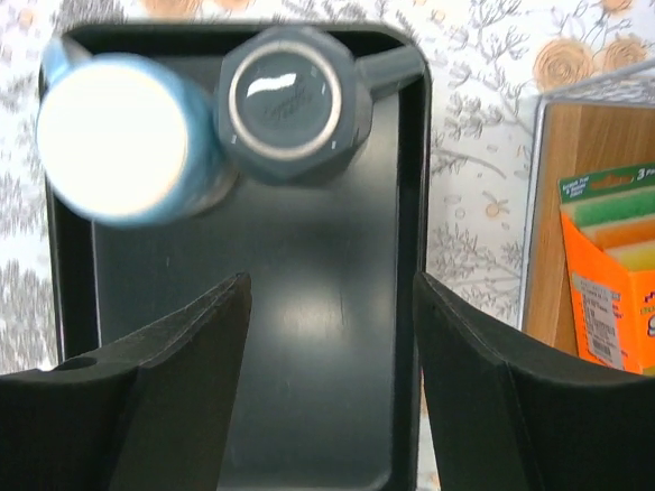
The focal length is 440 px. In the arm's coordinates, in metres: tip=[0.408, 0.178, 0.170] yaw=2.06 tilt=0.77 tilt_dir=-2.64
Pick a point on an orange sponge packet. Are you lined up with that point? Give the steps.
Orange sponge packet: at (632, 278)
Where the gripper would land if it went straight down: (336, 231)
Offset right in the picture ≈ 0.153 m
Offset up in the picture ≈ -0.016 m
Picture right, in the arm's axes = (cos(yaw), sin(yaw)) = (cos(2.06), sin(2.06)) = (-0.470, 0.883)
Picture up, in the arm's axes = (-sin(yaw), cos(yaw)) = (-0.883, -0.470)
Move = offset right * picture right + offset up * picture up = 0.153 * (-0.470, 0.883) + (-0.016) * (-0.883, -0.470) = (-0.058, 0.143) m
Goal = tip + move = (0.408, 0.178) + (-0.058, 0.143) = (0.350, 0.321) m
Distance to move = sqrt((-0.058)^2 + 0.143^2) = 0.154 m
Lined up (within 0.02 m)? 0.154 >= 0.02, so no
